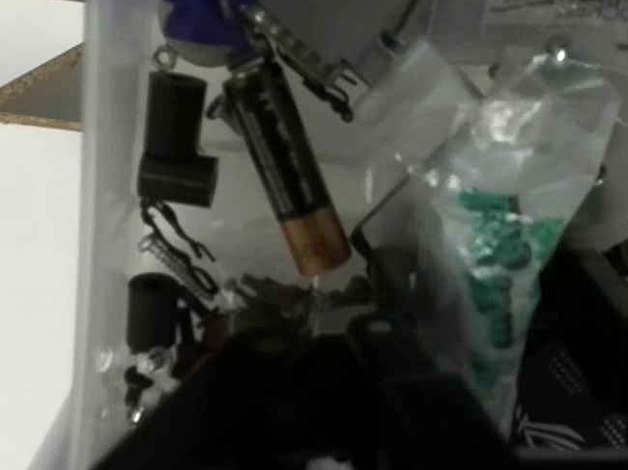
the dark battery @ (263, 109) physical width: 1.3 centimeters.
camera depth of the dark battery @ (263, 109): 15.3 centimeters.
length of the dark battery @ (263, 109): 5.0 centimeters.
